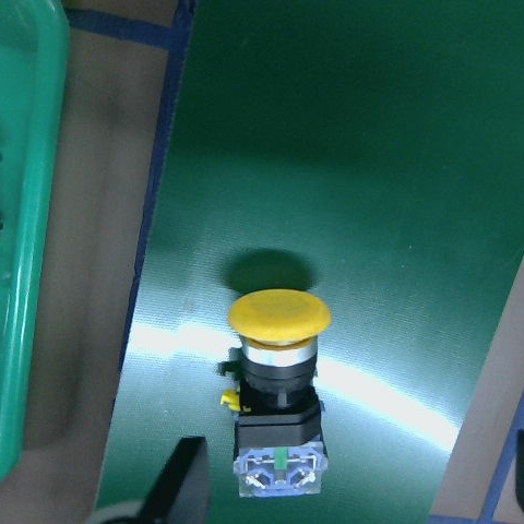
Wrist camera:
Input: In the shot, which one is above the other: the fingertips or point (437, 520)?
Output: the fingertips
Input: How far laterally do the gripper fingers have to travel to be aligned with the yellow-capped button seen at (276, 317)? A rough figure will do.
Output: left 1 inch
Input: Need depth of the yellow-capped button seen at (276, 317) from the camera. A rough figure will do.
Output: roughly 7 inches
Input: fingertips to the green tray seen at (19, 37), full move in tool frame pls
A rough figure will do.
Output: left 6 inches, up 6 inches and forward 3 inches
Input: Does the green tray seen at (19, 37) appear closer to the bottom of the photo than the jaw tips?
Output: no
